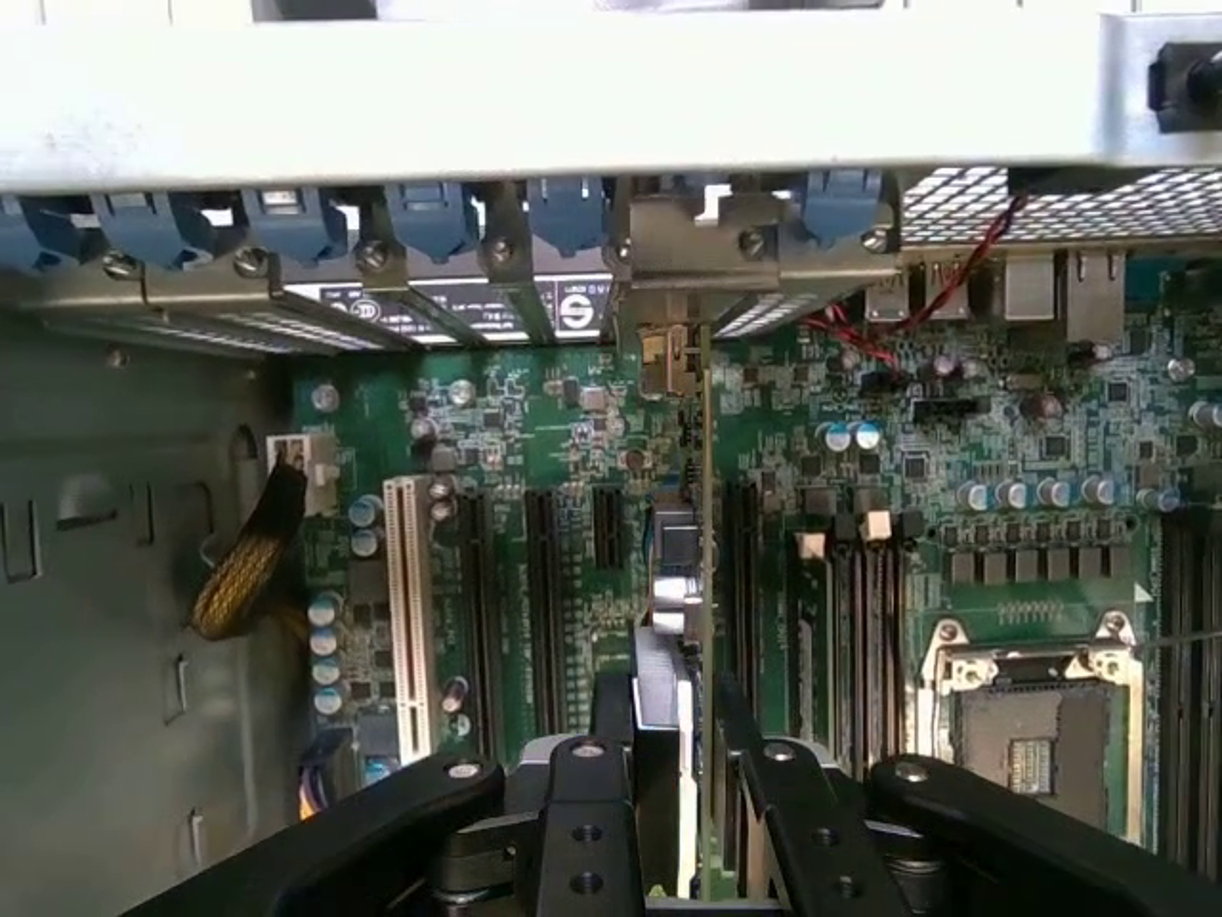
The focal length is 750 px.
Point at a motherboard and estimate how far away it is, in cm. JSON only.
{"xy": [944, 507], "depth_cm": 23.9}
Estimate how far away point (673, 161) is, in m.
0.080
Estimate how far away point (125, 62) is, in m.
0.076
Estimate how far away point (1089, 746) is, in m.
0.244
